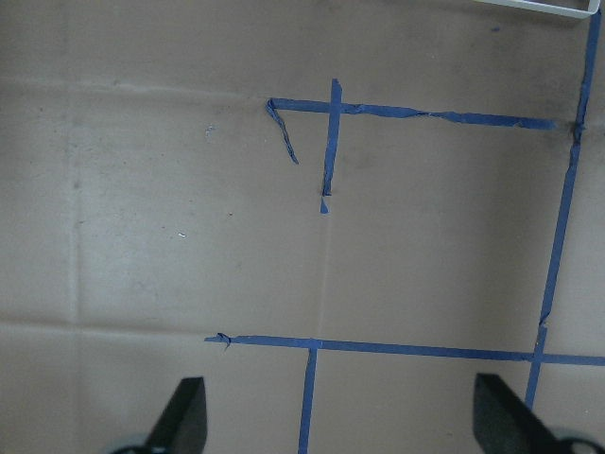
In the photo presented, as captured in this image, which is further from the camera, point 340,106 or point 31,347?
point 31,347

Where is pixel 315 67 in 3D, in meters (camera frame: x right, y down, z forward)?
(0.010, -0.150, 0.415)

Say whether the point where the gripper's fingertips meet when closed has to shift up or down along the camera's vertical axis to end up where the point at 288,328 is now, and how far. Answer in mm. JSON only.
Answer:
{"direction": "down", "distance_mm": 49}

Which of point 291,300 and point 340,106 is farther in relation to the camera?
point 291,300

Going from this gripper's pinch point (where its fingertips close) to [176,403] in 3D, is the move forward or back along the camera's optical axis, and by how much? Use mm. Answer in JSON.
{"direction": "back", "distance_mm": 33}

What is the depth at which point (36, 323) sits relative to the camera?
1.490ft

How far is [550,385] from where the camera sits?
0.48m

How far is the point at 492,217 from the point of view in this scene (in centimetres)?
44.3

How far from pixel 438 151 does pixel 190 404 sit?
367mm

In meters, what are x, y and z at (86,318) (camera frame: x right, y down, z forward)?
(-0.225, 0.094, 0.454)

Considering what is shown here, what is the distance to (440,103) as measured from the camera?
42.3 cm

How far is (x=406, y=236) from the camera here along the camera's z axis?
0.45 m

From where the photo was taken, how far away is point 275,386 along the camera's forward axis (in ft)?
1.55

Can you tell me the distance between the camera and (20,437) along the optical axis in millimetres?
477

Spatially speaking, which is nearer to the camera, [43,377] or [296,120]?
[296,120]

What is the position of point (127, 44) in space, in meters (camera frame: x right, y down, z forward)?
(-0.165, -0.169, 0.408)

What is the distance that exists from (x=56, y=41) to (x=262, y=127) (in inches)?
8.08

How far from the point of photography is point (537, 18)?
0.41 metres

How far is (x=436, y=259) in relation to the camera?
450mm

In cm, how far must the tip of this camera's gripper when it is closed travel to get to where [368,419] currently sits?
35.9

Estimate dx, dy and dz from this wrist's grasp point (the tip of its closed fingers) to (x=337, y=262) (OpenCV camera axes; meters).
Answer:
(0.022, -0.021, 0.288)

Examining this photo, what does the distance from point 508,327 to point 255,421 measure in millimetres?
289

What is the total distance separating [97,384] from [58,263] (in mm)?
136

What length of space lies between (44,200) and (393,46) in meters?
0.37

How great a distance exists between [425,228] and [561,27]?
22.7 centimetres
